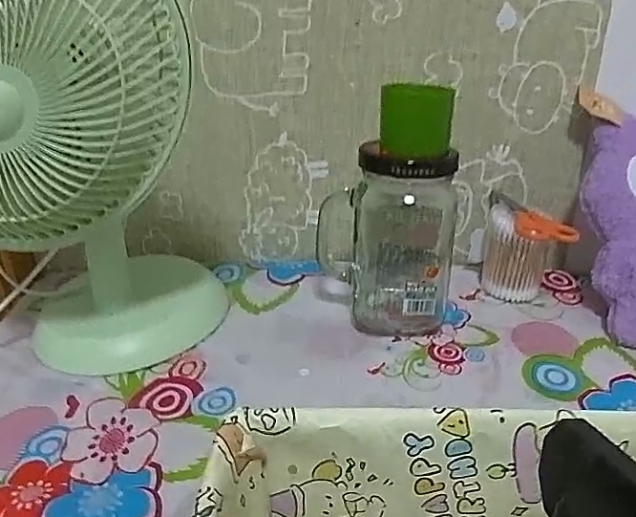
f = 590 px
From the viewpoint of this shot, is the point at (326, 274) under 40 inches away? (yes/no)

Yes

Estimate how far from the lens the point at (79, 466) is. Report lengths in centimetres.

32.9 centimetres

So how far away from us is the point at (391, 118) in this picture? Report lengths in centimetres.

39.7 centimetres

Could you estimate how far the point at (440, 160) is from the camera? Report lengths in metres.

0.401 metres

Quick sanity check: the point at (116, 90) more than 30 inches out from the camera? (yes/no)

No

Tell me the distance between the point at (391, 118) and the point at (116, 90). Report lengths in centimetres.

18.4 centimetres

